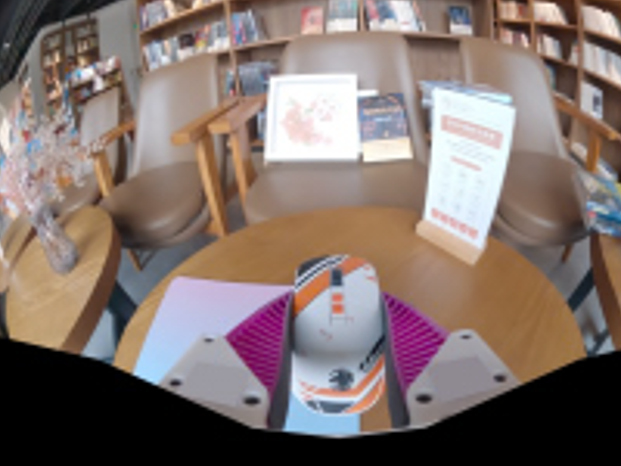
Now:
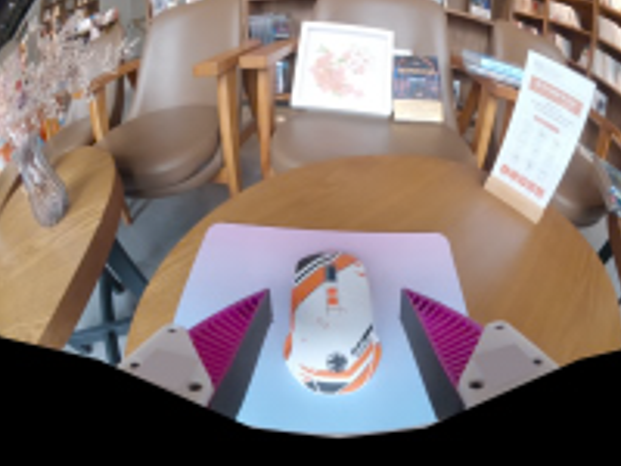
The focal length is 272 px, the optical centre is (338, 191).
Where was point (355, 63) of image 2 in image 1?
[322, 111]
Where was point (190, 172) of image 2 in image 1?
[181, 227]
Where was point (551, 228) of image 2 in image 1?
[490, 269]
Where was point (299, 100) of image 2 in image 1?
[273, 154]
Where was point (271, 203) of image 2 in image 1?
[218, 261]
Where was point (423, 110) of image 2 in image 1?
[392, 148]
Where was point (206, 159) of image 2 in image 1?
[195, 214]
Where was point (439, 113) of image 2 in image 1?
[407, 149]
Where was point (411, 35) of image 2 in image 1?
[376, 74]
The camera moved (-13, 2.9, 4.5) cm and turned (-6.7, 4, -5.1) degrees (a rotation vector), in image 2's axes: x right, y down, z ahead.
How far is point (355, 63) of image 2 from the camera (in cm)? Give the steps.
Match in image 1: (322, 111)
Lens distortion: too large to triangulate
Estimated depth ≈ 75.2 cm
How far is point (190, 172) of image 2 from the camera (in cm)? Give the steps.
Match in image 1: (181, 227)
Lens distortion: too large to triangulate
Estimated depth ≈ 59.2 cm
